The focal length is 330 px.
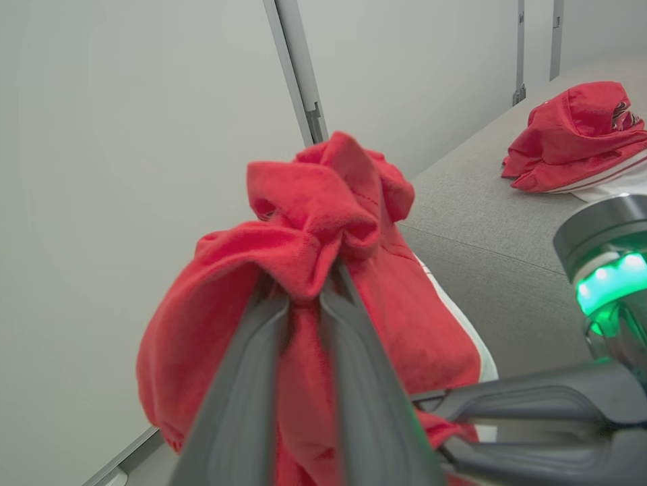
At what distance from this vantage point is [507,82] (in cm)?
133.9

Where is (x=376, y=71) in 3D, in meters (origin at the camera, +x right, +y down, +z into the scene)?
(0.135, -0.437, 0.830)

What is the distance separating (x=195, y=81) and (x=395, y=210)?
54.1 centimetres

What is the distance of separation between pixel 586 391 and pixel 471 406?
0.031 m

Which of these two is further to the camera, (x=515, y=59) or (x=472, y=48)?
(x=515, y=59)

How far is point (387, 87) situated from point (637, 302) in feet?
2.902

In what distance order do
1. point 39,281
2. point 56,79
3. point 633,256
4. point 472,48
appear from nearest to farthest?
point 633,256 < point 56,79 < point 39,281 < point 472,48

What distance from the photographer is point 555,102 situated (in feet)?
1.375

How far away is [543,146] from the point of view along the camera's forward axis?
0.452 m

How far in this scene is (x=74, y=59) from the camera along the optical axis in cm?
43.2

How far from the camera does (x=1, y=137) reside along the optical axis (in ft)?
1.318

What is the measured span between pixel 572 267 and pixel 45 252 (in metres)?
0.617

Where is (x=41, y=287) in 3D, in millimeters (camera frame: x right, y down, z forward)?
(-429, 68, 478)

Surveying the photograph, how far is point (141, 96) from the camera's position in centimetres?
50.1

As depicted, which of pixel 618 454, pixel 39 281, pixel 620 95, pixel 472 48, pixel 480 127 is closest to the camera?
pixel 618 454

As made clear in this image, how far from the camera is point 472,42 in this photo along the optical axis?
1089 millimetres

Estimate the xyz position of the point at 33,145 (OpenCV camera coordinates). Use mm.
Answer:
(-402, -135, 428)

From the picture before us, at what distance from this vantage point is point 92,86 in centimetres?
45.5

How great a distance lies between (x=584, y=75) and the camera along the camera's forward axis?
2.648ft

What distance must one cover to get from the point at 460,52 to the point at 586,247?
46.02 inches

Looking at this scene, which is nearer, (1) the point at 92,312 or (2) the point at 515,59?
(1) the point at 92,312

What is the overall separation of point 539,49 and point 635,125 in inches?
48.22

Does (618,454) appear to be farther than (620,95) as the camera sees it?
No
